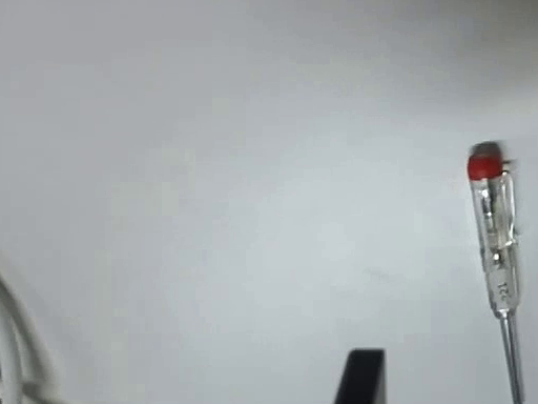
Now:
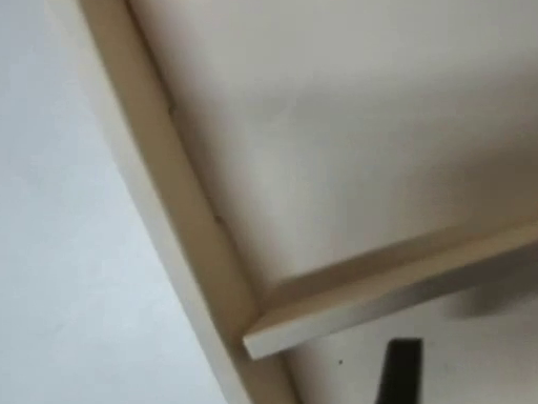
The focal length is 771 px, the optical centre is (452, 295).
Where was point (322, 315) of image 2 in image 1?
out of view
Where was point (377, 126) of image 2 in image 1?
out of view
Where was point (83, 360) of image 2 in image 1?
out of view
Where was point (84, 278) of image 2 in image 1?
out of view
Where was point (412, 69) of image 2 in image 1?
out of view
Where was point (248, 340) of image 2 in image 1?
out of view
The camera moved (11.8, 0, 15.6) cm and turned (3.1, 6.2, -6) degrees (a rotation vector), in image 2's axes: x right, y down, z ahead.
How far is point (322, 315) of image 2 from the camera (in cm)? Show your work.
Same point in image 1: out of view, so can't triangulate
Estimated depth ≈ 18.4 cm
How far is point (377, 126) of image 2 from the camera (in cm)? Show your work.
Same point in image 1: out of view, so can't triangulate
Estimated depth ≈ 18.7 cm
